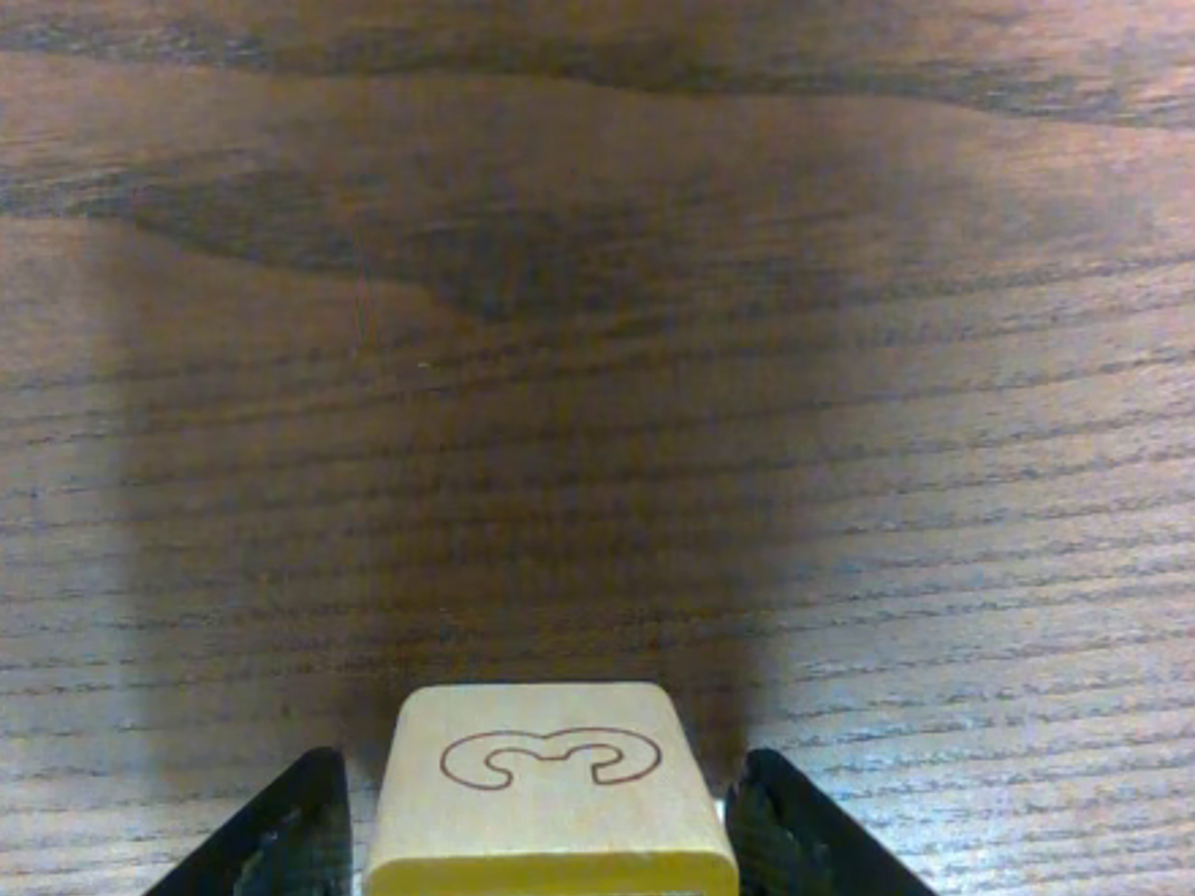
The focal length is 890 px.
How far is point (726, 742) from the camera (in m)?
0.099
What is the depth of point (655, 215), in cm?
8.6
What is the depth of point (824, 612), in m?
0.096
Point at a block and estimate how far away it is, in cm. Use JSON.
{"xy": [555, 870], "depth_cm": 6.9}
